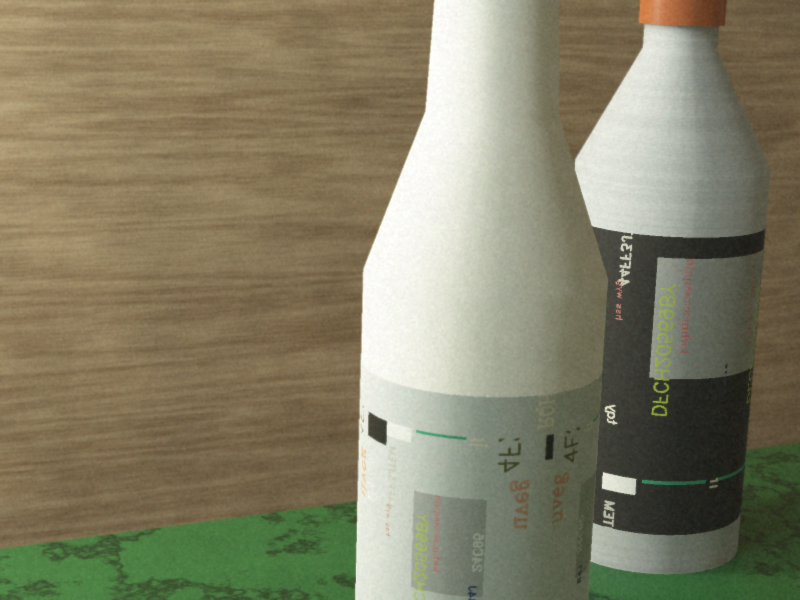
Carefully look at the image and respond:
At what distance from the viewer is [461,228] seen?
1.097ft

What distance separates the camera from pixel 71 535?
0.873 m

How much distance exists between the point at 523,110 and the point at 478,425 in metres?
0.073

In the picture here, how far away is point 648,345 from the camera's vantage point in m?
0.509

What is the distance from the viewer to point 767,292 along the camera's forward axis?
105.2 centimetres

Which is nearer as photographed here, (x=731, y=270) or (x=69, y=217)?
(x=731, y=270)

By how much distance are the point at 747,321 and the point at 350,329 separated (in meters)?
0.431

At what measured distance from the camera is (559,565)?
35.4 cm

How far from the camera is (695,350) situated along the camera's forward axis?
509 millimetres

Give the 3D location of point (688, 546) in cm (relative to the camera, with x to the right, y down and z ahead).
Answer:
(10.4, 8.9, 52.6)

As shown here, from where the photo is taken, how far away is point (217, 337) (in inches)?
34.82

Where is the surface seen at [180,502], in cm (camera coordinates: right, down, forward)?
(-13.5, 12.4, 89.8)

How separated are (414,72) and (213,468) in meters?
0.274

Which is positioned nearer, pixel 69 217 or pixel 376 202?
pixel 69 217

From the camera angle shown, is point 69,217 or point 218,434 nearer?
point 69,217

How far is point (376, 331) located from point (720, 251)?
0.635 feet

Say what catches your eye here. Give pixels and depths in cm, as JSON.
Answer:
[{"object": "bottle", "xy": [675, 297], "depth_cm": 50.4}]

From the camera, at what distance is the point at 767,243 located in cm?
104.2
